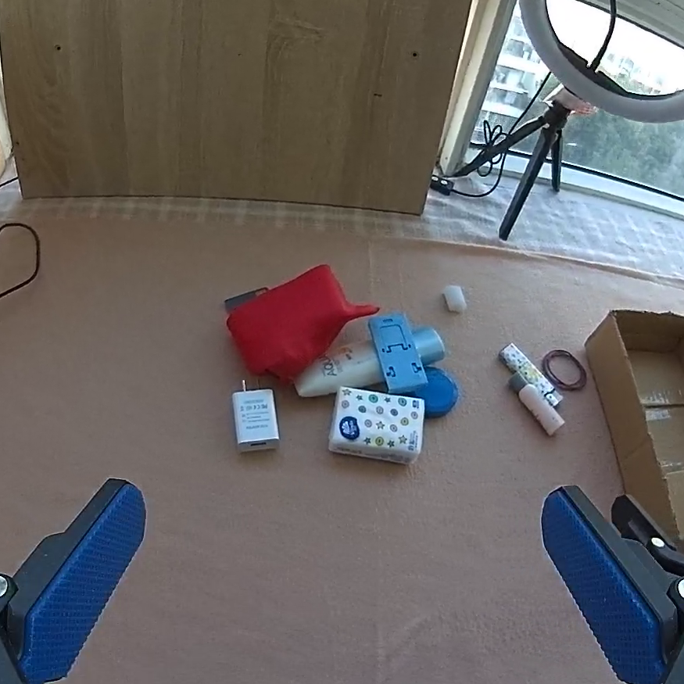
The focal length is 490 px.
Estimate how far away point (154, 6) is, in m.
0.427
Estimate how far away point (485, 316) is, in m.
0.553
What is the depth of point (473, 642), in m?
0.348
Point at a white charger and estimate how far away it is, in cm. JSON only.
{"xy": [256, 431], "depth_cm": 42.1}
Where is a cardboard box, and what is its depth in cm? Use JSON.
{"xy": [682, 442], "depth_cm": 47.3}
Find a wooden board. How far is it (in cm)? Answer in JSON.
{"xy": [252, 30], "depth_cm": 45.8}
